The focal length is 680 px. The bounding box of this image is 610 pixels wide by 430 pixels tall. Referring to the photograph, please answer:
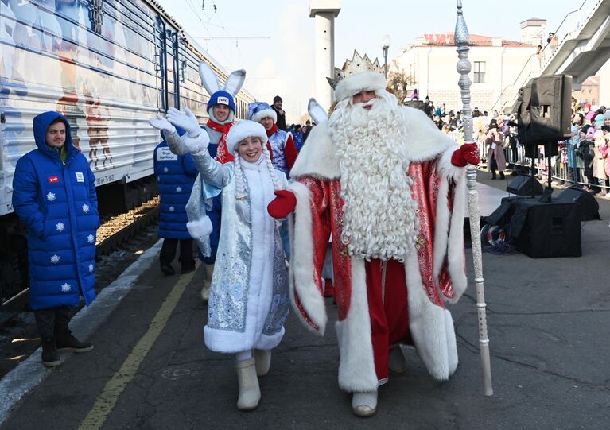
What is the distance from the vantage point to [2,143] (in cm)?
539

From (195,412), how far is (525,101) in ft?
22.4

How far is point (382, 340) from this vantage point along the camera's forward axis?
12.1 ft

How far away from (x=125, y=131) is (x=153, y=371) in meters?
5.93

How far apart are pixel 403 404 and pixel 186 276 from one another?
13.2 feet

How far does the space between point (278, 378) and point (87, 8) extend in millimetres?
5556

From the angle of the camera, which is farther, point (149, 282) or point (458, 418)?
point (149, 282)

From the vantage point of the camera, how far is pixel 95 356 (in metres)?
4.76

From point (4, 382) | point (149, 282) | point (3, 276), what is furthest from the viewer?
point (149, 282)

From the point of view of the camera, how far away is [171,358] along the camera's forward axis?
4.65m

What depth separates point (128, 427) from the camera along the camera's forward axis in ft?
11.8

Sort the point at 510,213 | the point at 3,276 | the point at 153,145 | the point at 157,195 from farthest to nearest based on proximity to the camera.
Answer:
the point at 157,195
the point at 153,145
the point at 510,213
the point at 3,276

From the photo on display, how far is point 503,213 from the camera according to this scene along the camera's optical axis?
840cm

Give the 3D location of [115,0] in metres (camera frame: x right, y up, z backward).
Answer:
(-2.55, 2.90, -9.12)

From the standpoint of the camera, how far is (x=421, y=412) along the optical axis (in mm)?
3637

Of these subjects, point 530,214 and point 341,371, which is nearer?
point 341,371

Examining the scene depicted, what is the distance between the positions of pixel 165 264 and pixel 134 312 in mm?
1484

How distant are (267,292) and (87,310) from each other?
2681mm

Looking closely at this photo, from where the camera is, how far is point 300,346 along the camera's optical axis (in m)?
4.83

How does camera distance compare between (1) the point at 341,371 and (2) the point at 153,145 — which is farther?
(2) the point at 153,145

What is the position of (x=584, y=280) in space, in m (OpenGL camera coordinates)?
(2.70, -0.63, -6.54)

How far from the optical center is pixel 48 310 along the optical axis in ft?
14.9

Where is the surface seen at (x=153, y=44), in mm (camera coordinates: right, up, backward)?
(-2594, 2920, -11547)
